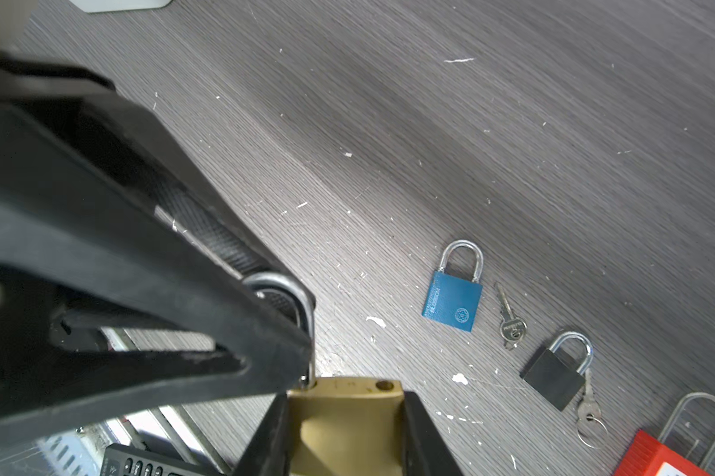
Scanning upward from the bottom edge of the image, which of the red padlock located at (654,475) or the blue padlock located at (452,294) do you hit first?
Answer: The red padlock.
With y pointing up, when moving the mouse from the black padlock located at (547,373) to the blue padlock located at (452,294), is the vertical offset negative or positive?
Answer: Positive.
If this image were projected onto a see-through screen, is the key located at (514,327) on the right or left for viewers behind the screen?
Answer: Left.
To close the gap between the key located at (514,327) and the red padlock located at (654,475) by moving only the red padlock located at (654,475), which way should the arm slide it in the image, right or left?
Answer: Left.
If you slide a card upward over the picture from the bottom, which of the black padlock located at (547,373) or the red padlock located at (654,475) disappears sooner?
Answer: The red padlock.
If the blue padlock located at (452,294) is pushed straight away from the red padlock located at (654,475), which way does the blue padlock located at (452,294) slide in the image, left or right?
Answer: Left.
